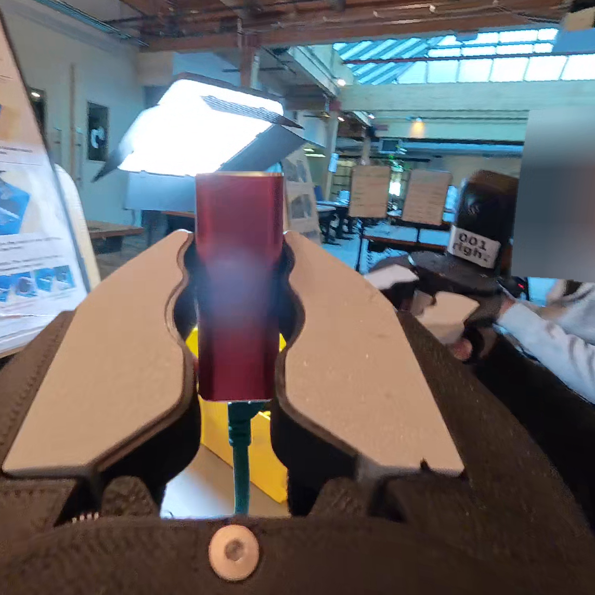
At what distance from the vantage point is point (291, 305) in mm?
99

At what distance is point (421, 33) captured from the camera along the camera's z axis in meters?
4.734

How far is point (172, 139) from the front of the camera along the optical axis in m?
0.687

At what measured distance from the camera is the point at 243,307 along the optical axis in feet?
0.380

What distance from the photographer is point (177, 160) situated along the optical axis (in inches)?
30.61

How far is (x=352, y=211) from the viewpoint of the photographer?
8.851ft

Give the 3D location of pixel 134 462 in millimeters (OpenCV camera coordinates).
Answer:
(-26, 26, 65)

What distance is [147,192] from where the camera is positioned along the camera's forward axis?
798 mm

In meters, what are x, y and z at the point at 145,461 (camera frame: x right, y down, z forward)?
(-0.025, 0.026, 0.067)

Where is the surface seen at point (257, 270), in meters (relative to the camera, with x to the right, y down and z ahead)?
(-0.012, -0.008, 0.113)

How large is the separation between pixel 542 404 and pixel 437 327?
21.4 centimetres

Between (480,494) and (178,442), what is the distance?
4.7 centimetres

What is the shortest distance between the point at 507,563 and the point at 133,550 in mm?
46

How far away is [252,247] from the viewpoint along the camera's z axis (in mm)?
111

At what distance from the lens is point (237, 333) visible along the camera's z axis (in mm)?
118
